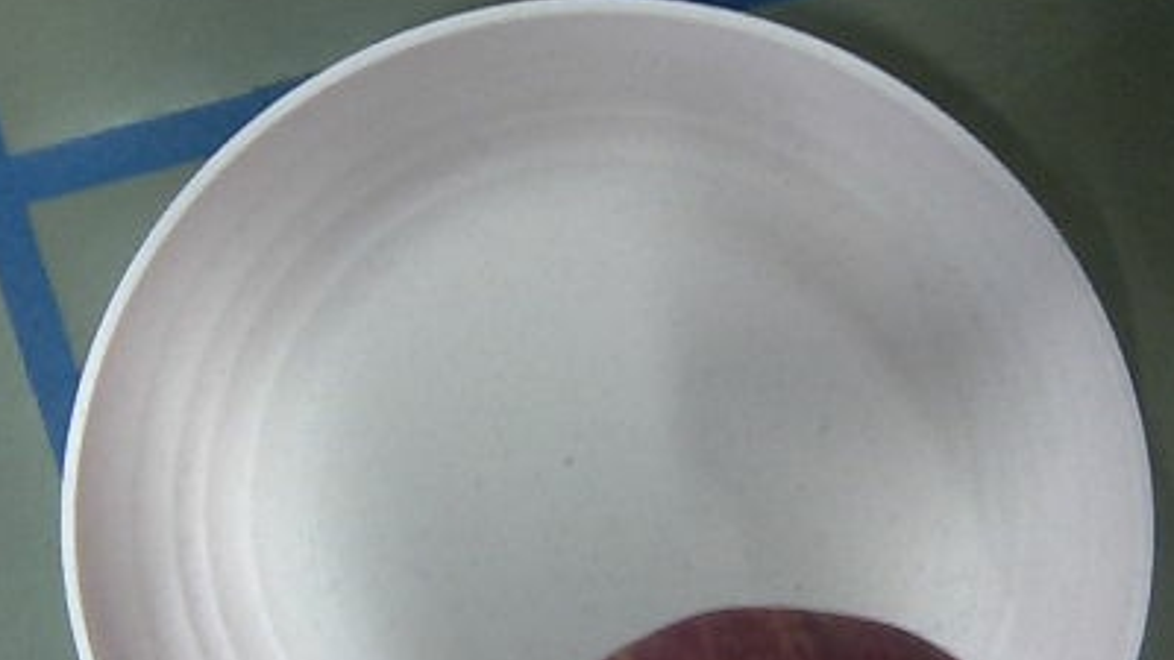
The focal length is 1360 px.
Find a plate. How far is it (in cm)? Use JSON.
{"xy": [585, 324], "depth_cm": 26.6}
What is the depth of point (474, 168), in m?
0.26
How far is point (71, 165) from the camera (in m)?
0.27
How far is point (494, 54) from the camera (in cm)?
24.2
